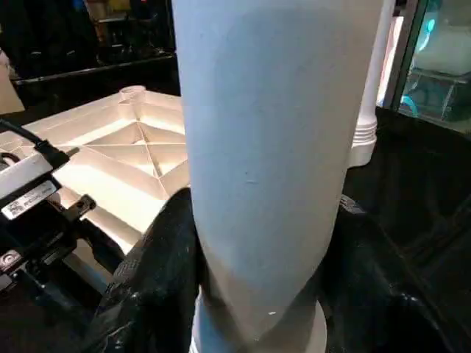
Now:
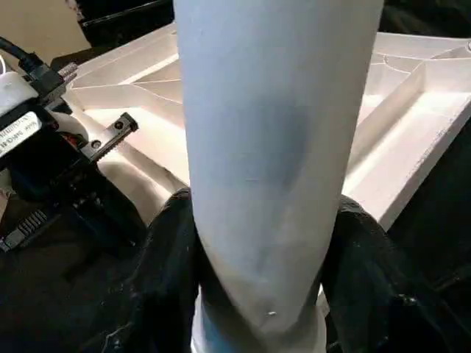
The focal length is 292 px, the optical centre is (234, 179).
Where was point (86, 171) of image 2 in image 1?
[54, 221]
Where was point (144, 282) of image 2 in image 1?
on the gripper
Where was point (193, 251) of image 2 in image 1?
on the gripper
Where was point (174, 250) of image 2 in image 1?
on the gripper
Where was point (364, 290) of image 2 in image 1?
on the gripper
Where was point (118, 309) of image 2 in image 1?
on the gripper
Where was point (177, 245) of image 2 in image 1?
on the gripper
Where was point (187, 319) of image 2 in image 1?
on the gripper
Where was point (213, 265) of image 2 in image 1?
on the gripper
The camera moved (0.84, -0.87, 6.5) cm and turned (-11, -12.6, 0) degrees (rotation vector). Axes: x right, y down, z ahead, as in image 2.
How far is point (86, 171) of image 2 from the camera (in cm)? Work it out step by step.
Same point in image 1: (54, 221)
Lens distortion: small
Corrected for the turn = (54, 221) rotated by (11, 12.6, 0) degrees = (134, 163)
Parallax in x = 134 - 86 = 48 px
Pixels from centre = 134 - 234 = -100 px
Depth = (focal length · move right - pixels from centre · move ahead) / parallax = (292 · 0.84 - (-100) · 6.5) / 48 = (245.28 - (-650)) / 48 = 895.28 / 48 = 18.7 cm
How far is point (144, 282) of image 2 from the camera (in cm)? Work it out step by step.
Same point in image 1: it moves with the camera, so can't triangulate
Depth by eye ≈ 5.3 cm
